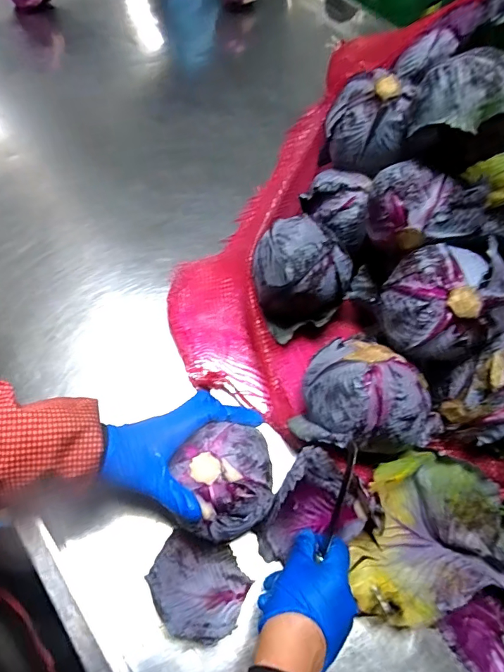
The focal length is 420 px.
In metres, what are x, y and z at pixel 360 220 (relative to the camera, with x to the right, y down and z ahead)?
(0.140, -0.149, 0.542)

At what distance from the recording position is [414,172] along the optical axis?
0.45 meters

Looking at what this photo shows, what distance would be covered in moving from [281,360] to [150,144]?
19.14 inches

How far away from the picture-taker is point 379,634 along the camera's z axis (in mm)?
414

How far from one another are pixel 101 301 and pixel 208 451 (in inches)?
11.94

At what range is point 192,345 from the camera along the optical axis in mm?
538

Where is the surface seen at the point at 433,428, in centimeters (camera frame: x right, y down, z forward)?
(20.9, 10.7, 48.6)

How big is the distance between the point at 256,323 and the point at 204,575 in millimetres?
280

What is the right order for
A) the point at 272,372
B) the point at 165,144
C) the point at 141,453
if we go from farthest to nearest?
the point at 165,144, the point at 272,372, the point at 141,453

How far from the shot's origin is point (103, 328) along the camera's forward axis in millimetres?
564

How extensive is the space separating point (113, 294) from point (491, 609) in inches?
22.55

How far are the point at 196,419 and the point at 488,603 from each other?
34.7cm

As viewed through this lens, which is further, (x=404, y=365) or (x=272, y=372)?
(x=272, y=372)

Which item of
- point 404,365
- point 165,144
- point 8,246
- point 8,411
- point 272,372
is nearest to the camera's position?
point 8,411

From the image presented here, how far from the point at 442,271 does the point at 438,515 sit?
251mm

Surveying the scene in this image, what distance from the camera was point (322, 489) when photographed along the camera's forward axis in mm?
456

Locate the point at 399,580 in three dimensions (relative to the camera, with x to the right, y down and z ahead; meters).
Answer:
(0.144, 0.238, 0.412)

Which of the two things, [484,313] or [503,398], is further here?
[503,398]

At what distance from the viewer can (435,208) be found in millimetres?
438

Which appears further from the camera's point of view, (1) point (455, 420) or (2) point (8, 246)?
(2) point (8, 246)

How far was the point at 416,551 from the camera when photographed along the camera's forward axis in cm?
44.2

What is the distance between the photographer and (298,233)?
1.621ft

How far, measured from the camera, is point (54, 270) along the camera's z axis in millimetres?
607
